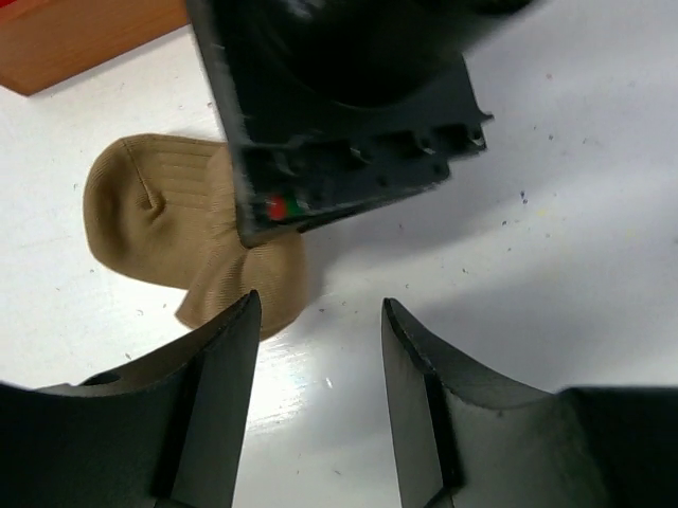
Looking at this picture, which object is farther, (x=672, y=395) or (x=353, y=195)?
(x=353, y=195)

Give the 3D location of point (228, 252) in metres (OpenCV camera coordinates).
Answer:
(-0.048, -0.002, 0.184)

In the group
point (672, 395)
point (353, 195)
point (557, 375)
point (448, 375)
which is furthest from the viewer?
point (557, 375)

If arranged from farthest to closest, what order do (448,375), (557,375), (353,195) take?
(557,375)
(353,195)
(448,375)

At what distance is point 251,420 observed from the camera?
0.214 m

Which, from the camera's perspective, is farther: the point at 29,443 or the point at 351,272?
the point at 351,272

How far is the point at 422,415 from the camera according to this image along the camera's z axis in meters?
0.077

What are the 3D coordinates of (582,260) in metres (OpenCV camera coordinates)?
(0.120, 0.002, 0.201)

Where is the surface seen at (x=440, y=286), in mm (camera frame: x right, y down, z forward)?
(51, 15, 208)

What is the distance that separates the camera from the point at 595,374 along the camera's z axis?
198mm

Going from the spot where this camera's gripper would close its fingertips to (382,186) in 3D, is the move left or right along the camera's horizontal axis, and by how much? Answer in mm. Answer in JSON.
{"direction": "right", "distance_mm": 18}

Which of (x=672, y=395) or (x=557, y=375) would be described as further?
(x=557, y=375)

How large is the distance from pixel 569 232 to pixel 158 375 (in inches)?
7.74

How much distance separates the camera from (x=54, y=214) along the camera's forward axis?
0.754ft

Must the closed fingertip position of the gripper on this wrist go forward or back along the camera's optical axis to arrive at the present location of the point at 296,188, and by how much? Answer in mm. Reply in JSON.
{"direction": "back", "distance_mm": 49}

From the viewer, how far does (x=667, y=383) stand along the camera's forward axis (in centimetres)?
19.4

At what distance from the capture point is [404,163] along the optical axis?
0.115m

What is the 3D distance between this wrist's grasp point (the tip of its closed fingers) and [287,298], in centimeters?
3.5

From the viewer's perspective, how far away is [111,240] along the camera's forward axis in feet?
0.662

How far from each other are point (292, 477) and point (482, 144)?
0.598 ft

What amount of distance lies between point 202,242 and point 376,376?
0.111m

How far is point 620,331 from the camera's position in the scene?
19.8 centimetres

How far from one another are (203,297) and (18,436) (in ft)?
0.440

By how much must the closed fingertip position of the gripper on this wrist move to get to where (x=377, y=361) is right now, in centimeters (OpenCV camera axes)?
(2.6, 3.5, 6.0)

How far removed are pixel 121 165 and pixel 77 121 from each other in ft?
0.202

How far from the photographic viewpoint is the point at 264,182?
0.317 feet

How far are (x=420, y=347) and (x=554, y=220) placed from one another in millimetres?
144
